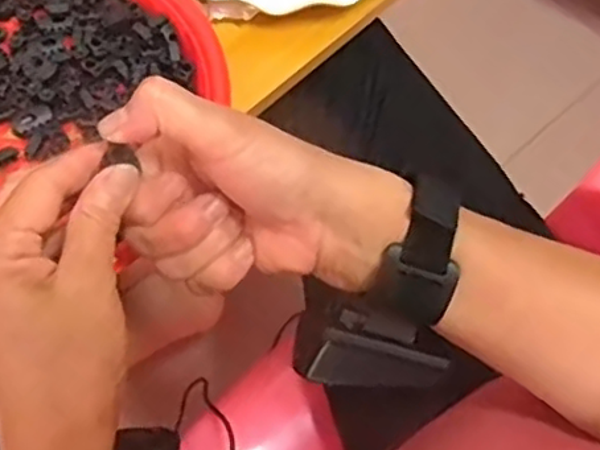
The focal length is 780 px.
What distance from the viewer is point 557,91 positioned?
3.649 feet

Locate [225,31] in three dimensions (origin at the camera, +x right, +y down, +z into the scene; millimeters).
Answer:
(-47, -123, 477)

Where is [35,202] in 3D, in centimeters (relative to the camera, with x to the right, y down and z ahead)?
(-10.6, -1.0, 30.9)

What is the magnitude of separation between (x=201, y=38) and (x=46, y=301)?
21.6 cm

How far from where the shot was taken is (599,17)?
118.7cm

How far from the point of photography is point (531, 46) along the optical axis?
1123 mm

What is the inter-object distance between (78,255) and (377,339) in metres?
0.143

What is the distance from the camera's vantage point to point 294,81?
0.494 metres

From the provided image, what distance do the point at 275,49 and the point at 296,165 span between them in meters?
0.180

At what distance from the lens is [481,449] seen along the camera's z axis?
1.282ft

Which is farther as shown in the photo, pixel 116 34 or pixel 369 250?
pixel 116 34

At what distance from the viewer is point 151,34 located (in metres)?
0.457

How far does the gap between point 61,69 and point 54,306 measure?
0.200 metres

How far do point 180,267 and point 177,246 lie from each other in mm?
16

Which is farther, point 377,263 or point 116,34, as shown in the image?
point 116,34

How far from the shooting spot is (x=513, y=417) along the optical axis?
0.405 metres

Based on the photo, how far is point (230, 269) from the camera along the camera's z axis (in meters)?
0.350

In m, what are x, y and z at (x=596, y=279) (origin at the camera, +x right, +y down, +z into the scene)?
(0.133, 0.023, 0.361)

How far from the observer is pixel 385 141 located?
1.866 ft

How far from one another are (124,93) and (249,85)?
0.081 metres
